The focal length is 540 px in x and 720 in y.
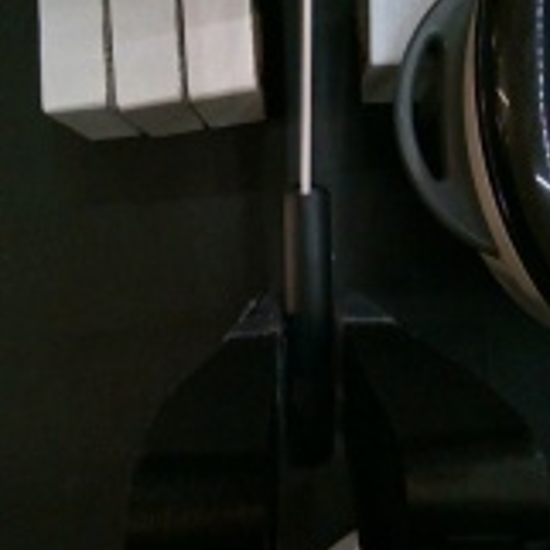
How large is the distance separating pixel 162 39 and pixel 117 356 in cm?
8.2

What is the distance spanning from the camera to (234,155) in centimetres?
18.6

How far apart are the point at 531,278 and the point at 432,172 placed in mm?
34

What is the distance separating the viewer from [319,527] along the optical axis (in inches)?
7.02

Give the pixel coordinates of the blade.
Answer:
[305, 1]

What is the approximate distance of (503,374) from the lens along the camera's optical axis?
0.176 metres

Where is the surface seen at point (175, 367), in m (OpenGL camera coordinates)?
(-0.034, -0.023, -0.185)

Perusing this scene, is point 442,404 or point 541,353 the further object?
point 541,353

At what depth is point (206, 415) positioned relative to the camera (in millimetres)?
83

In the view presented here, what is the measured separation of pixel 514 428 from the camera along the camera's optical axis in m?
0.078

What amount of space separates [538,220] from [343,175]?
0.077 meters

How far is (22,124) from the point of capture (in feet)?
0.634

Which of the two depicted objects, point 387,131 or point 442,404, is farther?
point 387,131

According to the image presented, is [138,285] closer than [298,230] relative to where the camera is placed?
No

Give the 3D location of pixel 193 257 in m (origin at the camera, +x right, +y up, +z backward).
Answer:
(-0.028, 0.005, -0.186)

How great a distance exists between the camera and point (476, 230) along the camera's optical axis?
0.136 meters

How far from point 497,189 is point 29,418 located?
16.0 cm

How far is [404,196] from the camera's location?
7.11 inches
